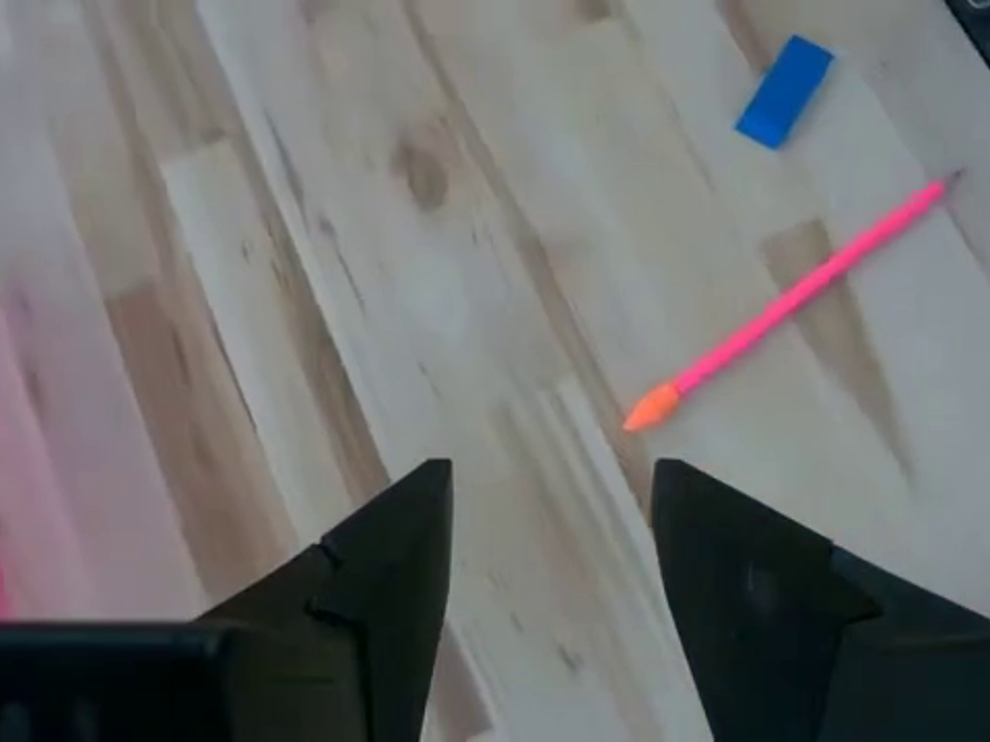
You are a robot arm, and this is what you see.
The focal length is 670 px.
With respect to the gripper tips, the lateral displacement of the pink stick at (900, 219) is 0.158m to the right.
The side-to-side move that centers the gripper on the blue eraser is 0.118m to the right.
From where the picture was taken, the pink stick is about 0.282m away.
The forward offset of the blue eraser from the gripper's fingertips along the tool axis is 0.225m.
